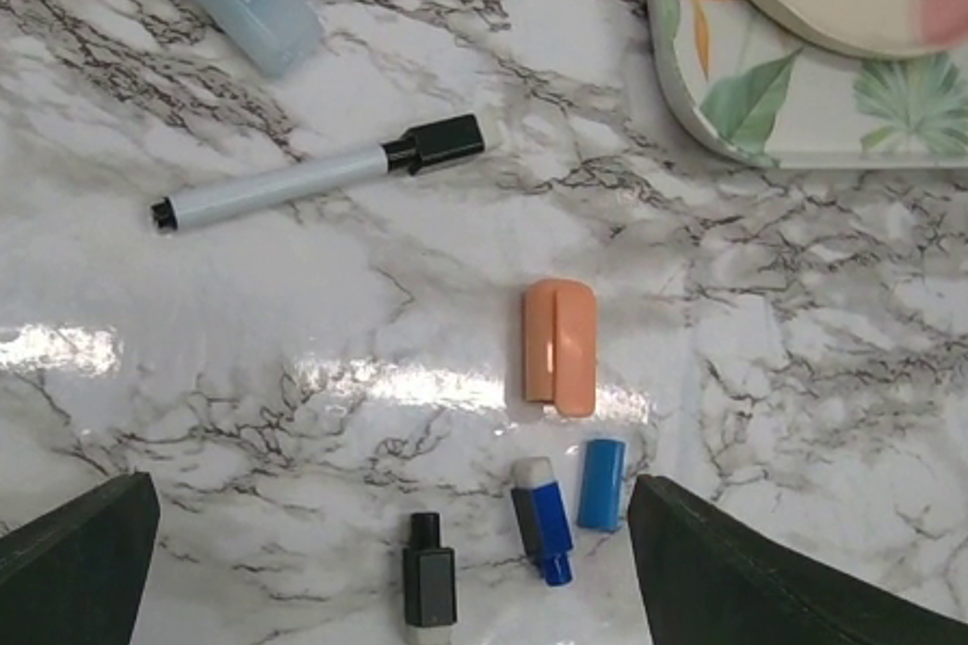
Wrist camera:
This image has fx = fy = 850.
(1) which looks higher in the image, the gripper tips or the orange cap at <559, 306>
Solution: The orange cap at <559, 306>
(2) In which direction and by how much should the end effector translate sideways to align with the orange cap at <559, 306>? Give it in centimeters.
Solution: 4.8cm right
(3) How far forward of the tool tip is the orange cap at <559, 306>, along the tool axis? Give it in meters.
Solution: About 0.112m
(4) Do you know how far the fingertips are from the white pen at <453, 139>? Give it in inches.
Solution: About 6.0in
